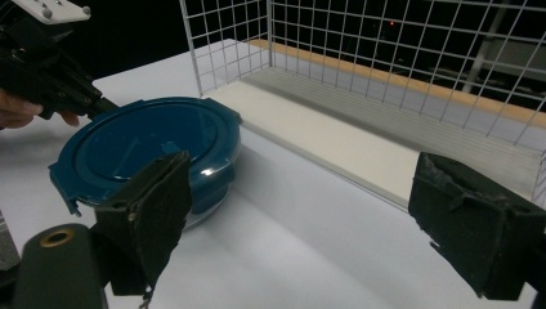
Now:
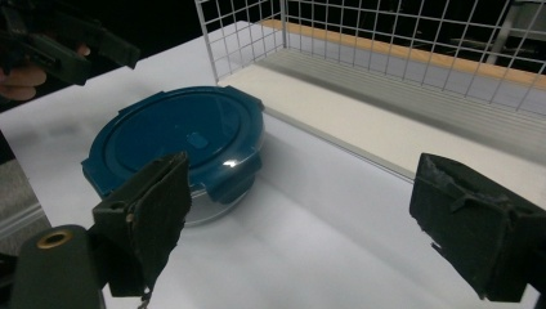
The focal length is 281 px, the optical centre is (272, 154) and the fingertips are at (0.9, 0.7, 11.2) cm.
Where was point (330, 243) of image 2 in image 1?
[303, 259]
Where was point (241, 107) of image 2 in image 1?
[219, 119]
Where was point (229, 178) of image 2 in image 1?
[204, 186]
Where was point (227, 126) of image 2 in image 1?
[204, 137]
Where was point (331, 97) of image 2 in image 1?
[313, 115]
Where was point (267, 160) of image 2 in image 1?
[242, 172]
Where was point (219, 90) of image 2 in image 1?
[198, 102]
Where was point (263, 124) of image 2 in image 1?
[239, 136]
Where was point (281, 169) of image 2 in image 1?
[256, 182]
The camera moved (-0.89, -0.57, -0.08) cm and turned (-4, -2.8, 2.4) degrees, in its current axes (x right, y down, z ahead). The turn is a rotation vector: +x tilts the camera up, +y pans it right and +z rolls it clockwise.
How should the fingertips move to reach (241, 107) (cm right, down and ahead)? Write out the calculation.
In image 1: (219, 119)
Lens distortion: small
Corrected for the turn = (219, 119) rotated by (4, 2.8, -2.4) degrees = (231, 101)
Shift in x = 231 - 241 = -10 px
Pixels from centre = 231 - 272 = -41 px
Depth = (focal length · move right - pixels from centre · move ahead) / shift = (281 · (-0.89) - (-41) · (-0.08)) / (-10) = (-250.09 - 3.28) / (-10) = -253.37 / (-10) = 25.3 cm
Right of the camera = (x - centre x) · depth / focal length = (241 - 272) · 25.3 / 281 = -2.8 cm
Down from the camera = (y - centre y) · depth / focal length = (107 - 154) · 25.3 / 281 = -4.2 cm
From the fingertips = (right, down, depth) - fingertips = (-2.8, -4.2, 25.3) - (0.9, 0.7, 11.2) = (-3.7, -4.9, 14.1) cm
Is that point where the fingertips would close? no
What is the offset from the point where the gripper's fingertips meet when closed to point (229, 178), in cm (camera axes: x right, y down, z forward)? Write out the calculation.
In image 1: (204, 186)
Lens distortion: small
Corrected for the turn = (204, 186) rotated by (4, 2.8, -2.4) degrees = (220, 169)
Shift in x = 220 - 229 = -9 px, too small to triangulate
Depth by eye ≈ 19.9 cm
Right of the camera = (x - centre x) · depth / focal length = (229 - 272) · 19.9 / 281 = -3.0 cm
Down from the camera = (y - centre y) · depth / focal length = (178 - 154) · 19.9 / 281 = 1.7 cm
From the fingertips = (right, down, depth) - fingertips = (-3.0, 1.7, 19.9) - (0.9, 0.7, 11.2) = (-3.9, 1.0, 8.7) cm
Is that point where the fingertips would close? no
